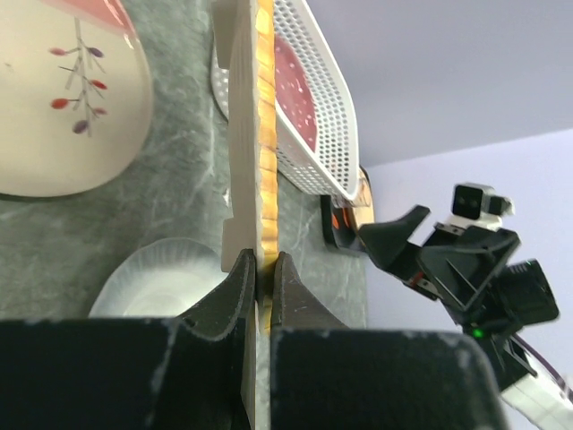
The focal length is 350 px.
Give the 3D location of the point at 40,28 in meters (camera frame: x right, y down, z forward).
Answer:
(-0.171, -0.132, 0.242)

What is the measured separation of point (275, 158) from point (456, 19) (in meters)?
0.571

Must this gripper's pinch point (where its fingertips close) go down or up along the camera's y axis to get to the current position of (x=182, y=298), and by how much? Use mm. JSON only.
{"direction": "down", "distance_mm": 57}

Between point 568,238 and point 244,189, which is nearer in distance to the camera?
point 244,189

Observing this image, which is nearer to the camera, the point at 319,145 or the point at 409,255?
the point at 409,255

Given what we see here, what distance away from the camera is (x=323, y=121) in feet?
2.251

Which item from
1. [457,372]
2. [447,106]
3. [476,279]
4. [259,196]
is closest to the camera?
[457,372]

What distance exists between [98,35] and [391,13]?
43.7 centimetres

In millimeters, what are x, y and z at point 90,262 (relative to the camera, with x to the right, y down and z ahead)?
(-146, 34, 261)

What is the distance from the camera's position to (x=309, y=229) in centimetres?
63.5

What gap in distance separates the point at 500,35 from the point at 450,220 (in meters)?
0.355

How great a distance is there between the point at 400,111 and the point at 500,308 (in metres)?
0.503

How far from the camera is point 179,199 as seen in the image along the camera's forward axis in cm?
35.4

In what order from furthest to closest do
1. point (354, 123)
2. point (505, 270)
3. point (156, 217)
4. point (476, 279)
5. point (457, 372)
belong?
1. point (354, 123)
2. point (505, 270)
3. point (476, 279)
4. point (156, 217)
5. point (457, 372)

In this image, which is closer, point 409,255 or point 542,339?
point 409,255

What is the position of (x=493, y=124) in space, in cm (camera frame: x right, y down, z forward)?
(48.9, -21.6, 81.4)

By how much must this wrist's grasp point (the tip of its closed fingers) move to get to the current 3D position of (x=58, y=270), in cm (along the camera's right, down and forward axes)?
(-15.1, 1.9, 9.0)

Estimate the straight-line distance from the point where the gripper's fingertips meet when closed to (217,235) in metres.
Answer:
0.259

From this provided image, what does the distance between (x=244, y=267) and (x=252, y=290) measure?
0.84 inches

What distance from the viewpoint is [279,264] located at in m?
0.124

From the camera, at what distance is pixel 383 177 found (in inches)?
39.72

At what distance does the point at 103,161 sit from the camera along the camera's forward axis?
0.270 metres

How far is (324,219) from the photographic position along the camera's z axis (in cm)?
69.2

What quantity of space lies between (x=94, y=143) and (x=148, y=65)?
100mm

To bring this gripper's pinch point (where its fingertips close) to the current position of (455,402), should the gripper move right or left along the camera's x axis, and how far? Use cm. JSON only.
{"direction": "right", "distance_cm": 2.0}

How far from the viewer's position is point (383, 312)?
927mm

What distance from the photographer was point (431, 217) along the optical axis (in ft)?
3.034
